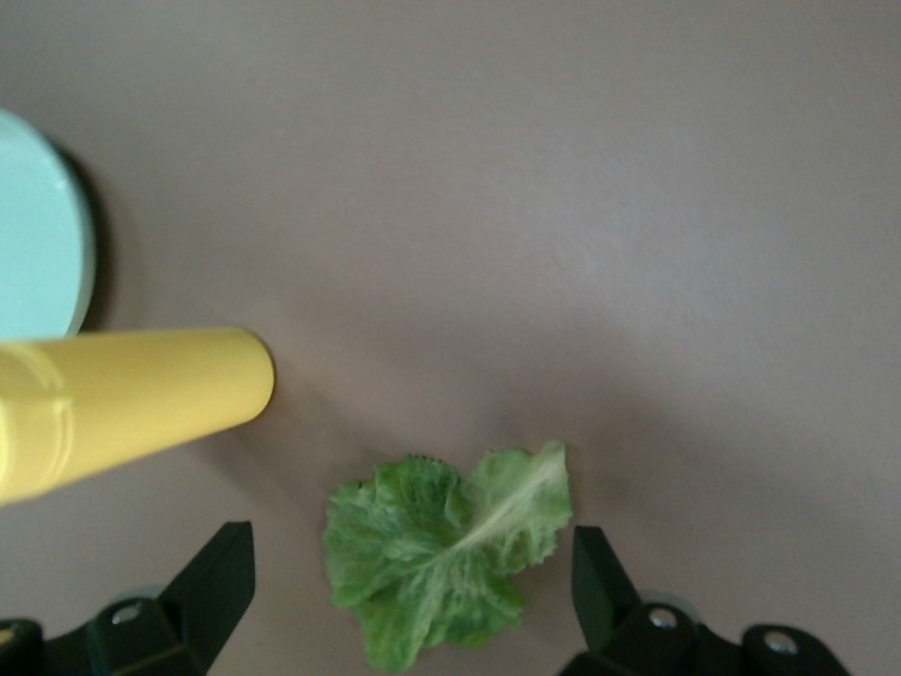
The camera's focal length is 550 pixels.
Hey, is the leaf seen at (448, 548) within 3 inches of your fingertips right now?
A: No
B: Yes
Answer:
A: No
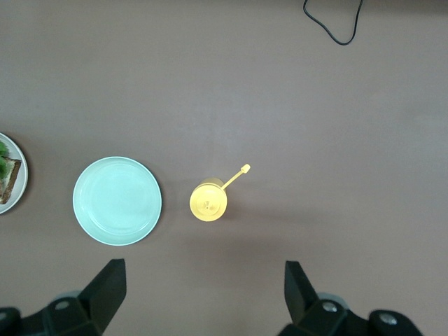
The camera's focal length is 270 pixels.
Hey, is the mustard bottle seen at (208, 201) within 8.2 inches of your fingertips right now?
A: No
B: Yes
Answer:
A: No
